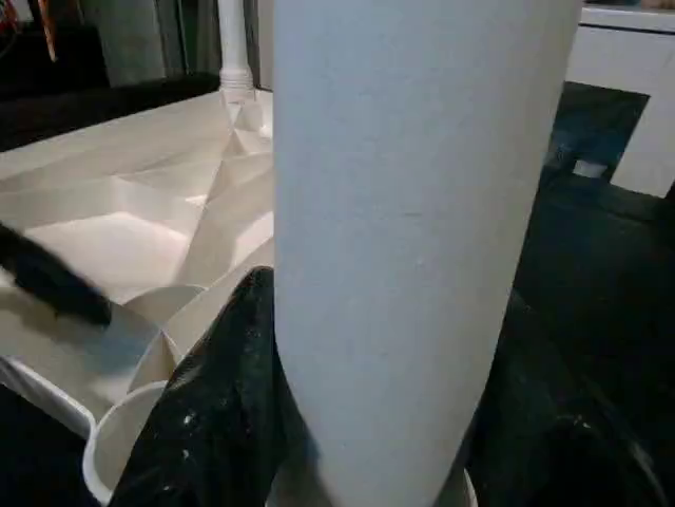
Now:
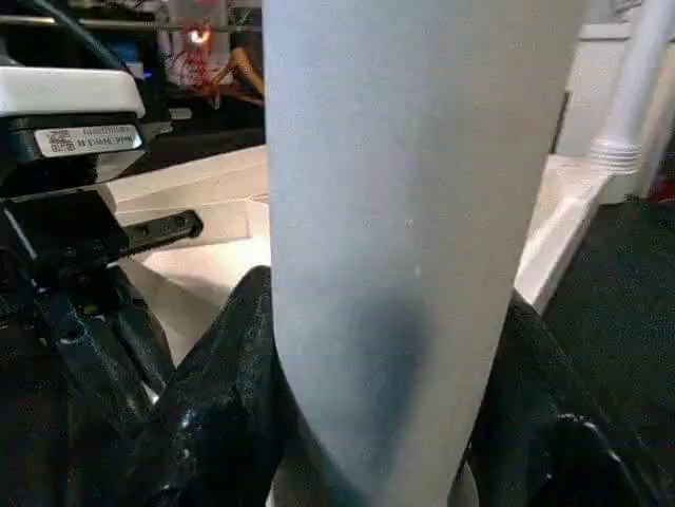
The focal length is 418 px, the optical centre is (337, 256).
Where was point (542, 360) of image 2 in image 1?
on the gripper
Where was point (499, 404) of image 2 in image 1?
on the gripper
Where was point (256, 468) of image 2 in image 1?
on the gripper
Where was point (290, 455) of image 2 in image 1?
on the gripper
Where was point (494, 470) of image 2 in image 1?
on the gripper
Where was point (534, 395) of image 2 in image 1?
on the gripper
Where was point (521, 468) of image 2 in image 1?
on the gripper
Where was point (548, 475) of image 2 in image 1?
on the gripper
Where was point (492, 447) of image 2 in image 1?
on the gripper
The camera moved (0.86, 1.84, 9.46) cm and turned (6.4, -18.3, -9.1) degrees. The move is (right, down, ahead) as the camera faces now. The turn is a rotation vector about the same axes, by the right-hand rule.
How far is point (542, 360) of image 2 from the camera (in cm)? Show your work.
Match in image 1: it moves with the camera, so can't triangulate
Depth: about 6.9 cm
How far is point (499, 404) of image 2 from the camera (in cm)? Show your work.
Match in image 1: it moves with the camera, so can't triangulate
Depth: about 7.5 cm
